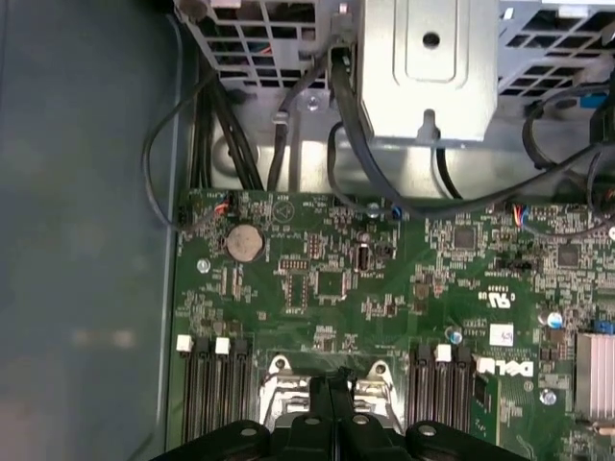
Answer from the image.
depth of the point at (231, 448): 94 millimeters
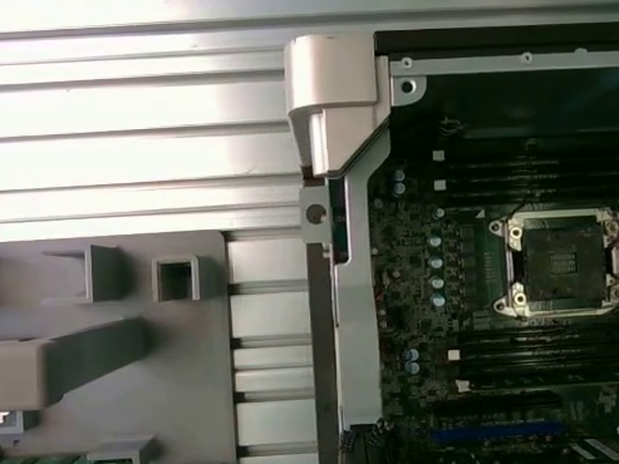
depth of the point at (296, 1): 383 millimeters
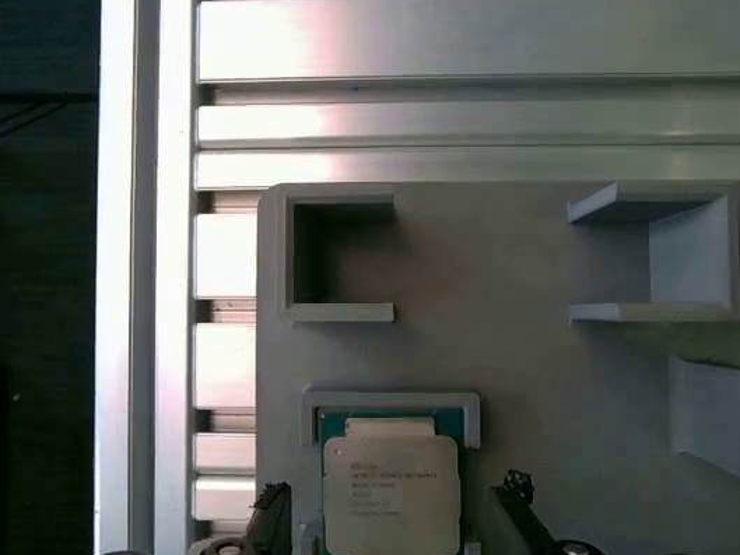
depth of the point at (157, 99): 207 millimeters
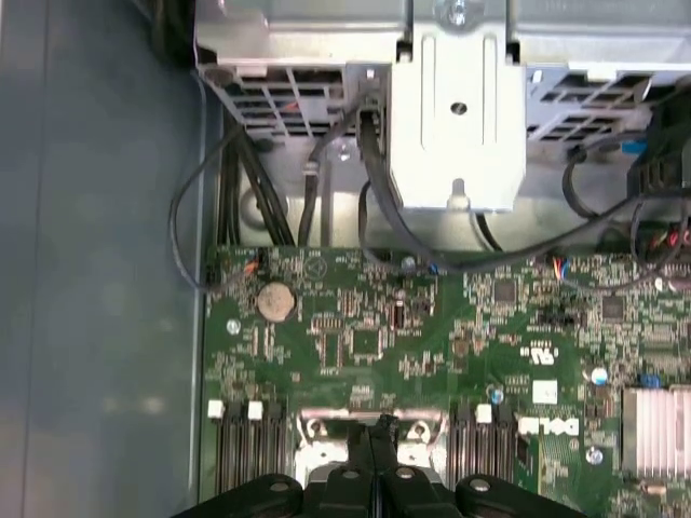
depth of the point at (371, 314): 232 millimeters
